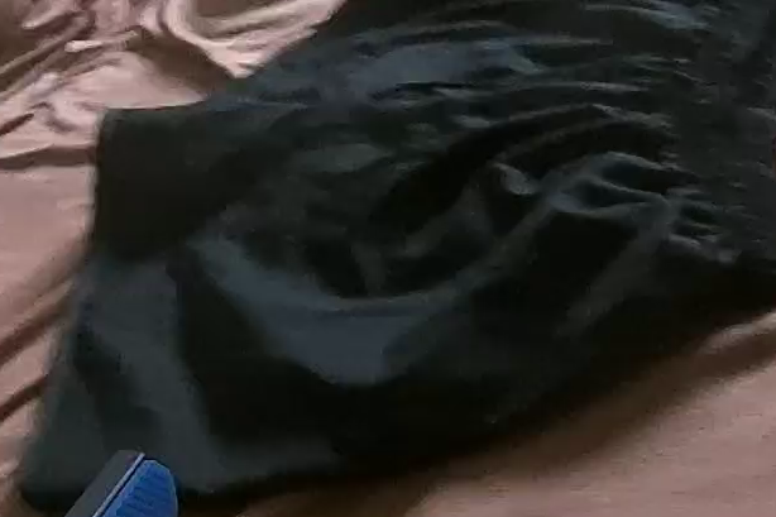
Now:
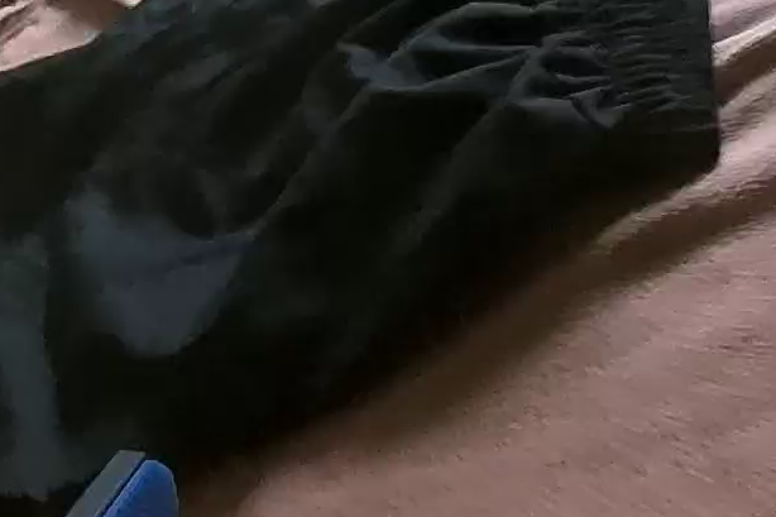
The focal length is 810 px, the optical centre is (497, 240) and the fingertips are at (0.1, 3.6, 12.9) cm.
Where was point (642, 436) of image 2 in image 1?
[741, 477]
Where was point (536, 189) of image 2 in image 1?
[671, 300]
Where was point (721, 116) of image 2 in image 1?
out of view
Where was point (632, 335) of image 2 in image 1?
[731, 412]
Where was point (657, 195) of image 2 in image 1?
[749, 317]
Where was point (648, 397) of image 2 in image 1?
[745, 453]
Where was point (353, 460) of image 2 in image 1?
[516, 481]
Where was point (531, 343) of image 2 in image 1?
[657, 410]
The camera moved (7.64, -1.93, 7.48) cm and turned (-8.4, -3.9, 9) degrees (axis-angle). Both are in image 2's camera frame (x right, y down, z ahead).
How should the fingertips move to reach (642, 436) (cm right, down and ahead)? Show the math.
Same point in image 1: (741, 477)
Lens distortion: too large to triangulate
Depth ≈ 19.0 cm
Right of the camera ≈ 3.5 cm
Down from the camera ≈ 4.8 cm
Offset = (right, down, depth) − fingertips = (3.5, 4.8, 19.0) − (0.1, 3.6, 12.9) = (3.4, 1.2, 6.1) cm
Between the fingers? no
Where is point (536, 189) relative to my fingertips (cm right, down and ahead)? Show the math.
Same point in image 1: (671, 300)
Lens distortion: small
Corrected for the turn = (671, 300) rotated by (8.4, 3.9, -9) degrees = (728, 149)
Disparity in x = 728 − 536 = 192 px
Pixels from centre = 728 − 497 = 231 px
Depth = (focal length × move right − pixels from centre × move ahead) ÷ disparity = (810 × 7.64 − 231 × 7.48) ÷ 192 = (6188.4 − 1727.88) ÷ 192 = 4460.52 ÷ 192 = 23.2 cm
Right of the camera = (x − centre x) × depth ÷ focal length = (536 − 497) × 23.2 ÷ 810 = 1.1 cm
Down from the camera = (y − centre y) × depth ÷ focal length = (189 − 240) × 23.2 ÷ 810 = -1.5 cm
Offset = (right, down, depth) − fingertips = (1.1, -1.5, 23.2) − (0.1, 3.6, 12.9) = (1.0, -5.1, 10.3) cm
Between the fingers? no
